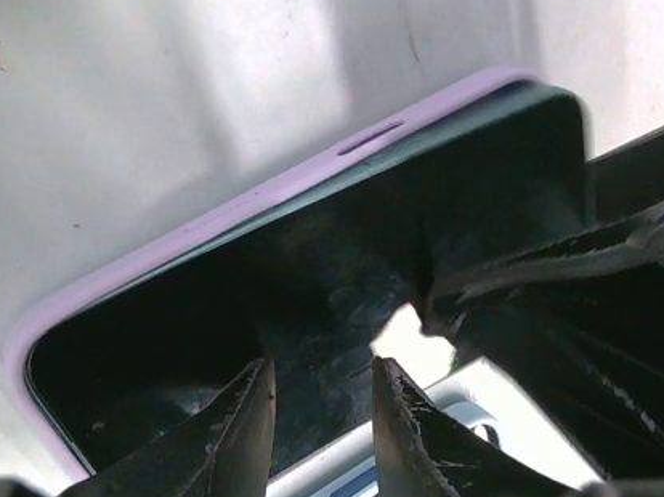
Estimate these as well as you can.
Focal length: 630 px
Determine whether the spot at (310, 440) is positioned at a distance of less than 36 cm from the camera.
yes
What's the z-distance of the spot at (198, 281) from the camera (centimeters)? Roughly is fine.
Roughly 14 cm.
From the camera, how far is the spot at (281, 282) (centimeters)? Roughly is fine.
I'd say 15 cm.
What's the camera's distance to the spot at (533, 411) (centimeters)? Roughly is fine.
The depth is 23 cm.
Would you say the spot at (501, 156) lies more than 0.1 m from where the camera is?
yes
